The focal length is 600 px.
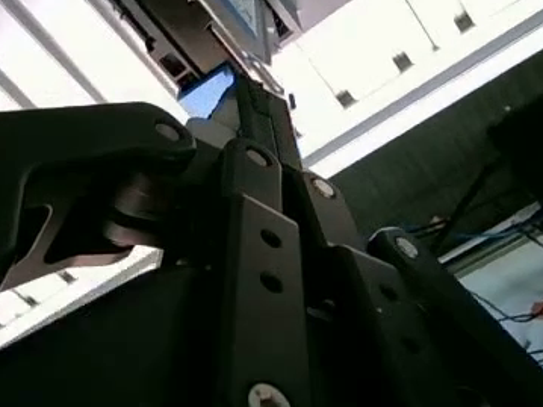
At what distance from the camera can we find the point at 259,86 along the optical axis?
0.538 ft

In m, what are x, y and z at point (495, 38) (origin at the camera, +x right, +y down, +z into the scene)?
(0.129, -0.096, 0.353)

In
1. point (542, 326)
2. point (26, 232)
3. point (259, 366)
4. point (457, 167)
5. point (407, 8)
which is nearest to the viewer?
point (259, 366)

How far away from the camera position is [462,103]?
1.25 metres

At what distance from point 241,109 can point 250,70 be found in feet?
0.17

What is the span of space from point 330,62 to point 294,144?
225 millimetres

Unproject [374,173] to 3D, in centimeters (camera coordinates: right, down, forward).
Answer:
(22.1, -6.8, 133.1)

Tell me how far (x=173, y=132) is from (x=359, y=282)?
0.04m

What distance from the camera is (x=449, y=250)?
4.022 feet

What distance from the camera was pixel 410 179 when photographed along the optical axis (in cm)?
134.4

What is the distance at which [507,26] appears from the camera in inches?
13.74

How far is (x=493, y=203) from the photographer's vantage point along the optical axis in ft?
4.54

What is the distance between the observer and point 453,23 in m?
0.35

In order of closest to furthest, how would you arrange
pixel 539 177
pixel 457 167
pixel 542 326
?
pixel 539 177 → pixel 457 167 → pixel 542 326

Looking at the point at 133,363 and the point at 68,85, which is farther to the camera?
the point at 68,85

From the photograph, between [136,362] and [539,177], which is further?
[539,177]

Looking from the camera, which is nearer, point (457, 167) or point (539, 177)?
point (539, 177)

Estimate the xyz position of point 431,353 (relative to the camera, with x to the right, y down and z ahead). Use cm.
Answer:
(2.2, 2.1, 8.9)

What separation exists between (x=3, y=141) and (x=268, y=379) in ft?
0.17

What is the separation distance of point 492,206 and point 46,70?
47.97 inches

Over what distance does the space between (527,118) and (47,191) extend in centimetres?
127.9

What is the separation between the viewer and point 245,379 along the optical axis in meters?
0.07

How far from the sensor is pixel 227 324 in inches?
2.91
